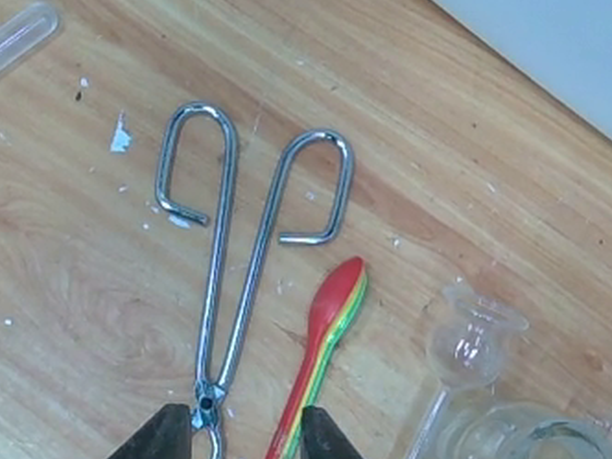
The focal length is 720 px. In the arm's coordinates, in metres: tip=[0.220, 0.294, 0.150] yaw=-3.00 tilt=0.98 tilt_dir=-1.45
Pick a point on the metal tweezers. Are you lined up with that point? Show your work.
Metal tweezers: at (212, 389)
Where the gripper would land, going straight down: (248, 419)
Error right in the image: about -0.014 m
Error up in the image: about 0.012 m
Image right, in the arm's axes = (cos(yaw), sin(yaw)) = (cos(-3.00), sin(-3.00)) = (-0.990, -0.141)
Image up, in the arm's axes = (-sin(yaw), cos(yaw)) = (0.141, -0.990)
Move = error right * image right + error up * image up = -0.014 * (-0.990, -0.141) + 0.012 * (0.141, -0.990) = (0.016, -0.010) m
Target = tip + move = (0.220, 0.294) + (0.016, -0.010) = (0.236, 0.284) m
Distance to move = sqrt(0.016^2 + (-0.010)^2) = 0.019 m
Lined up (within 0.02 m)? 0.019 < 0.02, so yes
